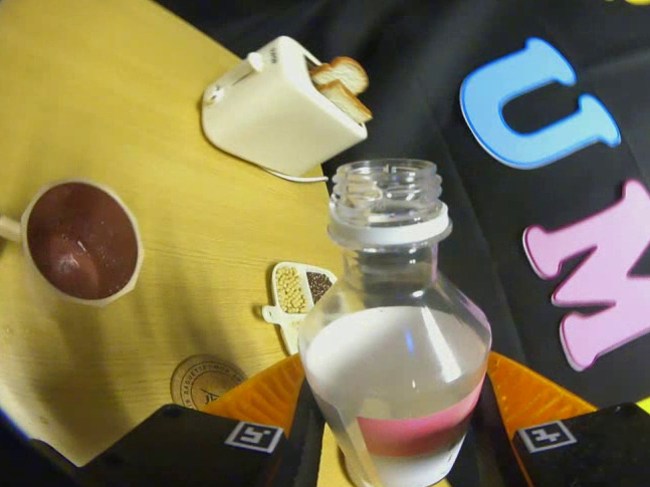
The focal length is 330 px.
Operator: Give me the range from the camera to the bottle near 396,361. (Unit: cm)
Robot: Estimated at 8.7 centimetres.
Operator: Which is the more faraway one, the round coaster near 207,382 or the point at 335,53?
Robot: The point at 335,53 is deeper.
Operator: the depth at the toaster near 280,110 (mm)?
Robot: The camera is 365 millimetres from the toaster near 280,110.
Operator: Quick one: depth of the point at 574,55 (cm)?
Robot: 44.9 centimetres or so.
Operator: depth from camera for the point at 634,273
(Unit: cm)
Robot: 40.3 centimetres or so.
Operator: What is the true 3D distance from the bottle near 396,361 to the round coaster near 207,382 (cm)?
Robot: About 22.5 centimetres, straight-line.
